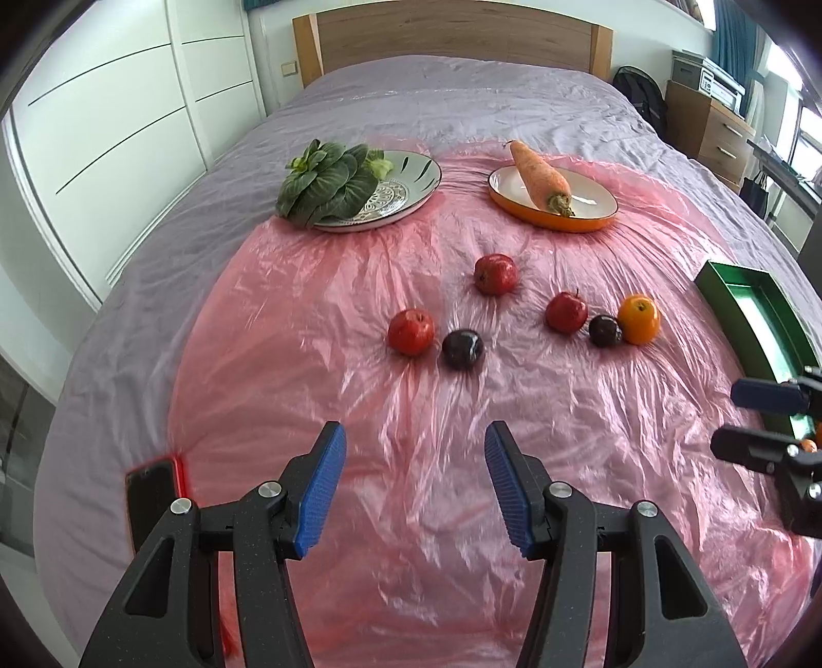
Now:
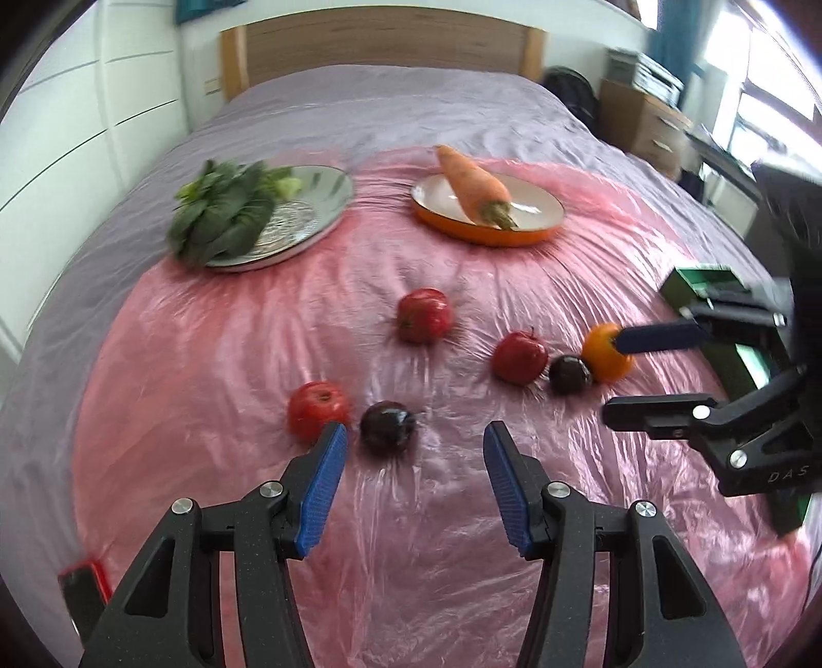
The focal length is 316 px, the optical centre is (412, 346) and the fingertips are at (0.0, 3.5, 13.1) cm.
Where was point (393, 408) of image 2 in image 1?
[469, 332]
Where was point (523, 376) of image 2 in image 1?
[568, 327]
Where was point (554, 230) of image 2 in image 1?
[606, 221]
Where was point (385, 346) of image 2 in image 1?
[464, 293]
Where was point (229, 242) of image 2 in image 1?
[337, 207]
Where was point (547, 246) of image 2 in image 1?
[599, 234]
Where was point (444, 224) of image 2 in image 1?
[514, 208]
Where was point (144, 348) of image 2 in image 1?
[263, 280]
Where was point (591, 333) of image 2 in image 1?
[625, 301]
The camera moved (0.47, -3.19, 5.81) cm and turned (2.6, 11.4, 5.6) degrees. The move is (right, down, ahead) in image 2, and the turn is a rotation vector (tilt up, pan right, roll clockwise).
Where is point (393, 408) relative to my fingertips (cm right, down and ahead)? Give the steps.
Same point in image 1: (469, 332)
Lens distortion: small
Without the rotation = (469, 332) rotated by (-2.6, -11.4, -5.6) degrees = (405, 344)
Shift in y = 344 − 408 = -64 px
Pixels from centre = 344 − 346 = -2 px
Depth = (focal length × move down − pixels from centre × move ahead) / shift = (316 × (-3.19) − (-2) × 5.81) / (-64) = (-1008.04 − (-11.62)) / (-64) = -996.42 / (-64) = 15.6 cm
Right of the camera = (x − centre x) × depth / focal length = (393 − 412) × 15.6 / 316 = -0.9 cm
Down from the camera = (y − centre y) × depth / focal length = (408 − 346) × 15.6 / 316 = 3.1 cm
Offset = (right, down, depth) − fingertips = (-0.9, 3.1, 15.6) − (0.0, 3.5, 13.1) = (-0.9, -0.4, 2.5) cm
Would closing now pinch that exact spot? no
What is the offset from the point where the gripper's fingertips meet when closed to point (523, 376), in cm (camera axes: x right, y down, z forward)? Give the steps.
Same point in image 1: (568, 327)
Lens distortion: too large to triangulate
Estimated depth ≈ 17.6 cm
Right of the camera ≈ 6.5 cm
Down from the camera ≈ 1.7 cm
Offset = (right, down, depth) − fingertips = (6.5, 1.7, 17.6) − (0.0, 3.5, 13.1) = (6.5, -1.8, 4.5) cm
Would closing now pinch that exact spot? no
